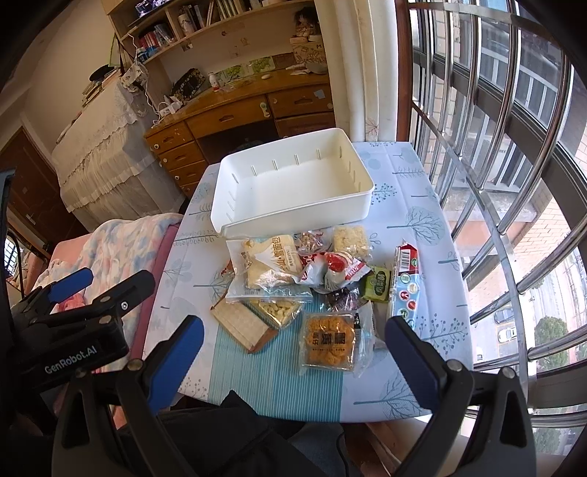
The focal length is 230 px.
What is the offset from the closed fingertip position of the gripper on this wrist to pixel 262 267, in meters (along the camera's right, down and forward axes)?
(-0.052, -0.013, 0.226)

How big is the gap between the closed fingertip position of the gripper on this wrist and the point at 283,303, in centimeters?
23.7

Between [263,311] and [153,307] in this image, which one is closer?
[263,311]

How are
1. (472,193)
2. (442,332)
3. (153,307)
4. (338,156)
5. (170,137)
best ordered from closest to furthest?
(442,332) → (472,193) → (153,307) → (338,156) → (170,137)

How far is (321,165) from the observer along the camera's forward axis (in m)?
0.556

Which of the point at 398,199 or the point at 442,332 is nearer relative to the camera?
the point at 442,332

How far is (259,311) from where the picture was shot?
0.375 metres

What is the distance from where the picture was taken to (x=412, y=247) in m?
0.328

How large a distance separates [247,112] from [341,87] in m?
0.671

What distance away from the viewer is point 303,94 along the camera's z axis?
876mm

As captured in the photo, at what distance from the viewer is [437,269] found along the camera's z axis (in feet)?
1.164

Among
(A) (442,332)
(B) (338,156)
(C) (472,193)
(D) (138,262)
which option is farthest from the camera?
(D) (138,262)

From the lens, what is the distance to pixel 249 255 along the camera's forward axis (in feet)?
1.233

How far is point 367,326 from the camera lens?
11.24 inches

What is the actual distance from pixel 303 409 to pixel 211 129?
1305mm

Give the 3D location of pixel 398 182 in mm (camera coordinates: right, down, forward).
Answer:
(249, -167, 477)

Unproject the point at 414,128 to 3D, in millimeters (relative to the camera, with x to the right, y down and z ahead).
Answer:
(465, -484, 684)

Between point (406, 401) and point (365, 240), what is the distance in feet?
0.920

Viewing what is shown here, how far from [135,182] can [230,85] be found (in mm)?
939

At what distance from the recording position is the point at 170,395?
0.235 ft

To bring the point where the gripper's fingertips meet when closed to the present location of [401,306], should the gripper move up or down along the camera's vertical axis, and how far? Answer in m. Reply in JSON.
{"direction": "down", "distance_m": 0.040}

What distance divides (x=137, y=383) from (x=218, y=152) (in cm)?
156.3

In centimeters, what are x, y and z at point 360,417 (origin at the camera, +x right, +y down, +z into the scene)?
(10.2, 25.2, 26.5)

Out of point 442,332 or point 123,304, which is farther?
point 442,332

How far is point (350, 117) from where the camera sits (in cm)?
53.5

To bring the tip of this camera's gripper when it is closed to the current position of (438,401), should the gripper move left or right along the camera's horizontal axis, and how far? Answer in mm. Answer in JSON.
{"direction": "right", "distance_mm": 53}

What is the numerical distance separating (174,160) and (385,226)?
4.566ft
